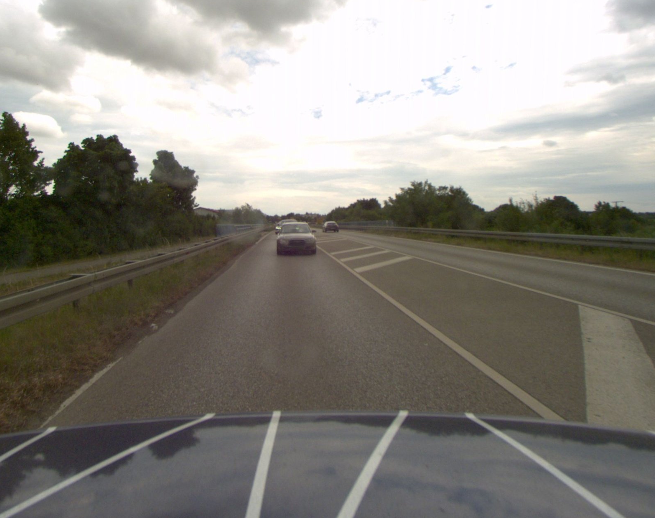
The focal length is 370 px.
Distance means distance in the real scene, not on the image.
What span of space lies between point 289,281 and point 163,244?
18.5 metres

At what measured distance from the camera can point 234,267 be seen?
13.2m

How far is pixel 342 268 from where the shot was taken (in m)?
12.5

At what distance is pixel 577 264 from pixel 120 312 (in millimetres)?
12738

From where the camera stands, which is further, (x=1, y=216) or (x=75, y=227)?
(x=75, y=227)

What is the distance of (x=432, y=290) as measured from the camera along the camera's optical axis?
28.6 feet

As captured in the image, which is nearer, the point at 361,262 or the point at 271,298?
the point at 271,298

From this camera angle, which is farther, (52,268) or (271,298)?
(52,268)

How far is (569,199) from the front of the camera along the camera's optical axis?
8508 centimetres

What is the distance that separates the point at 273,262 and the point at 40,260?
12.3 m

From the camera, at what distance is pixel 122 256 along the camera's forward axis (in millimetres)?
19795

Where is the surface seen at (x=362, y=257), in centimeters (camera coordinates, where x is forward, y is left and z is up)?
(1589, -130, 10)

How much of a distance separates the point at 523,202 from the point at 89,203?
26.6 metres

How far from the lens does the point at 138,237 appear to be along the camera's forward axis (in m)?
22.5

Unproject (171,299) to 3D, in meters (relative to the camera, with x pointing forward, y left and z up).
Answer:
(7.06, 3.08, -0.80)

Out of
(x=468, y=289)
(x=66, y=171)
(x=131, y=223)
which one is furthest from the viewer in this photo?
(x=131, y=223)

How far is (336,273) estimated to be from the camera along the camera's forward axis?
11.5 meters

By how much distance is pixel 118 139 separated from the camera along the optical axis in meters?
21.4

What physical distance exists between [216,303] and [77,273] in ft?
34.5

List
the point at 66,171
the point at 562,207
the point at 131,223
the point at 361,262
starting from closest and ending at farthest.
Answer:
the point at 361,262 → the point at 66,171 → the point at 131,223 → the point at 562,207

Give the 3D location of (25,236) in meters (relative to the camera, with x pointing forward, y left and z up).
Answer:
(15.73, 14.12, 1.00)

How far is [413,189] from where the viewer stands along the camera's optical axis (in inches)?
1464

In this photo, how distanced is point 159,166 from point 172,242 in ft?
21.4
